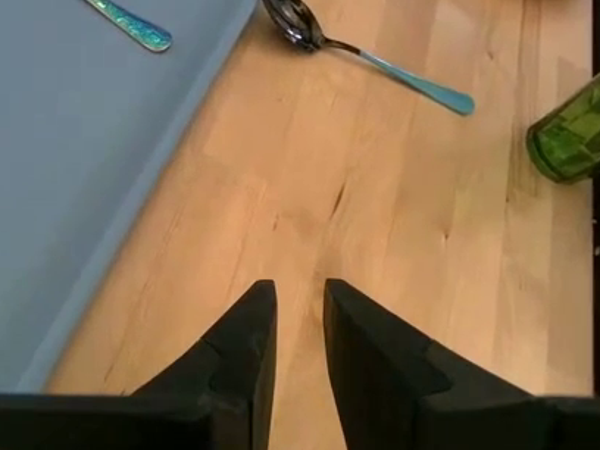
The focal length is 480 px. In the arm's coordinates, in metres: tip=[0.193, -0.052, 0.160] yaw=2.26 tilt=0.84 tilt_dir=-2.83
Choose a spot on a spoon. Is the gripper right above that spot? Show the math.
Spoon: at (293, 16)
Going straight down, the gripper lands at: (149, 373)
Gap right in the image ≈ 0.079 m
Gap up in the image ≈ 0.253 m
Image right, in the arm's axes = (cos(yaw), sin(yaw)) = (cos(2.26), sin(2.26)) = (-0.636, 0.772)
Image up, in the arm's axes = (-sin(yaw), cos(yaw)) = (-0.772, -0.636)
Move = gap right × image right + gap up × image up = 0.079 × (-0.636, 0.772) + 0.253 × (-0.772, -0.636) = (-0.246, -0.100) m
Goal = tip + move = (0.193, -0.052) + (-0.246, -0.100) = (-0.053, -0.152) m
Length of the move = √((-0.246)² + (-0.100)²) = 0.266 m
Lined up (within 0.02 m)? 0.266 ≥ 0.02, so no
